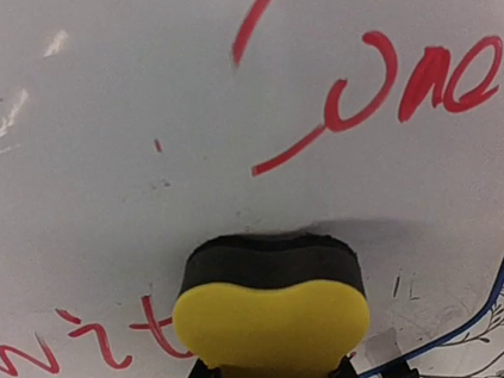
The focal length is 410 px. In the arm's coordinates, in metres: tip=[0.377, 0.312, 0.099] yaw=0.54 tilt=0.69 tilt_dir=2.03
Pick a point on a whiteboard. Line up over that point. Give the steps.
Whiteboard: pixel (148, 62)
Where the gripper would land: (273, 359)
Error right in the picture: about -0.022 m
Error up in the picture: about 0.056 m
Picture right, in the arm's axes = (cos(yaw), sin(yaw)) = (cos(0.54), sin(0.54)) = (0.858, 0.514)
Picture up, in the arm's axes = (-sin(yaw), cos(yaw)) = (-0.514, 0.858)
Move = error right * picture right + error up * picture up = -0.022 * (0.858, 0.514) + 0.056 * (-0.514, 0.858) = (-0.048, 0.037) m
Goal = tip + move = (0.377, 0.312) + (-0.048, 0.037) = (0.329, 0.349) m
Length of the move = sqrt((-0.048)^2 + 0.037^2) = 0.061 m
Lined up to begin with (within 0.02 m)? 0.061 >= 0.02, so no
